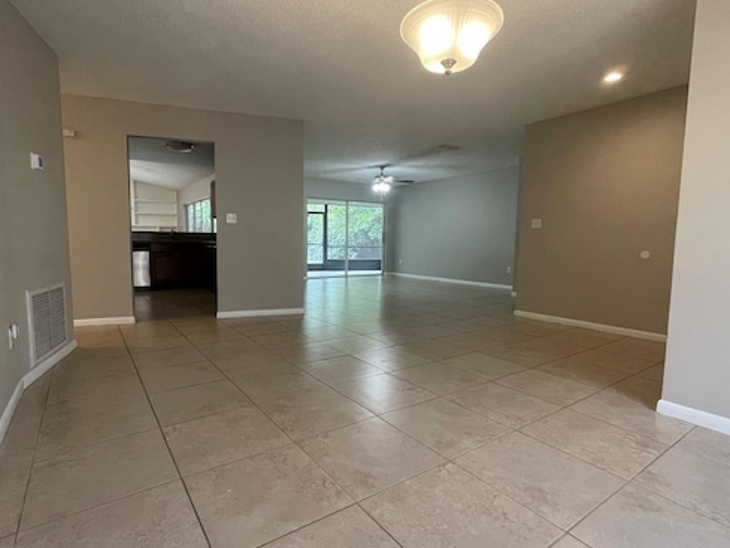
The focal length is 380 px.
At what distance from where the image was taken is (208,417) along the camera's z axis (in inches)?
82.8

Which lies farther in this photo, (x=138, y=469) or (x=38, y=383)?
(x=38, y=383)

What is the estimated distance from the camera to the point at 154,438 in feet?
6.14

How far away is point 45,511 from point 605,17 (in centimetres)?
401

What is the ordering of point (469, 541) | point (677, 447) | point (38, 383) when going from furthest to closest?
point (38, 383) → point (677, 447) → point (469, 541)

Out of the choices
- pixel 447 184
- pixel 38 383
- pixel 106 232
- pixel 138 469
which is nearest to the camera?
pixel 138 469

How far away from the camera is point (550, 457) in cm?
182

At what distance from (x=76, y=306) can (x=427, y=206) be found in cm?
752

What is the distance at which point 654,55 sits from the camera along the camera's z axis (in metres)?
3.18

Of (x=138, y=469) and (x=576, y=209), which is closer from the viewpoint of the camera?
(x=138, y=469)

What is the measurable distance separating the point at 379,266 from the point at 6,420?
9428 millimetres

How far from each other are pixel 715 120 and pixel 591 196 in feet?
8.56

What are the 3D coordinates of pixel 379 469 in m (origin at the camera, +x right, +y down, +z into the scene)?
(0.06, 0.86, 1.68)

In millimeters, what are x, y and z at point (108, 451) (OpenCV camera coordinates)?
(-1224, 843, 1747)

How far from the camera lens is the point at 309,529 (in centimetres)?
131

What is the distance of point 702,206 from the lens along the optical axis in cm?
213

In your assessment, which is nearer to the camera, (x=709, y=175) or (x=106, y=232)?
(x=709, y=175)

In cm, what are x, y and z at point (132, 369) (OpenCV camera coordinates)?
(-179, 73, 283)

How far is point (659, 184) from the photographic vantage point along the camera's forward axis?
403 cm

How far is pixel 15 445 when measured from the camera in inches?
70.2

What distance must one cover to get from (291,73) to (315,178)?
19.0ft

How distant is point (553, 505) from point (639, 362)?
2.48 meters

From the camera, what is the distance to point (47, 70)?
9.29ft
